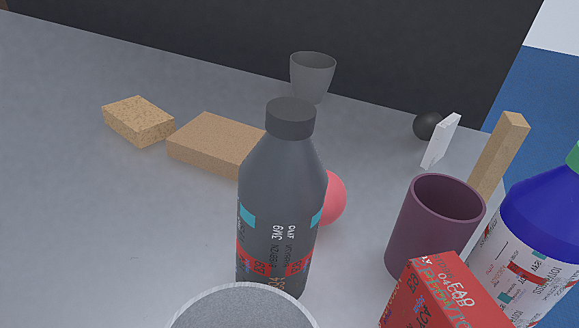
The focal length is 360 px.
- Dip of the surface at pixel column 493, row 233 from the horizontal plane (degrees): 90°
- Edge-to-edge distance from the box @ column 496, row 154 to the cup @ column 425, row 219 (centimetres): 10 cm
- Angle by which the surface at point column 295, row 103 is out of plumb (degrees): 90°
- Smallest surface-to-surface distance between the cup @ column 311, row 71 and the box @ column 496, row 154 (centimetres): 24 cm
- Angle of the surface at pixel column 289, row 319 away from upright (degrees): 2°
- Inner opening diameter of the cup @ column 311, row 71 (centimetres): 7 cm
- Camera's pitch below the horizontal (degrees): 37°
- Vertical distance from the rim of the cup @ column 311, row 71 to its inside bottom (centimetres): 6 cm
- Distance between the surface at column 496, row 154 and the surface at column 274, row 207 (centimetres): 27 cm
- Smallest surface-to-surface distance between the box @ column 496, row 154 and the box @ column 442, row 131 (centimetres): 5 cm
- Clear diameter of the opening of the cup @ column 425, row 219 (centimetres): 5 cm
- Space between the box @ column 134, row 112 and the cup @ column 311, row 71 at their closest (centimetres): 19 cm
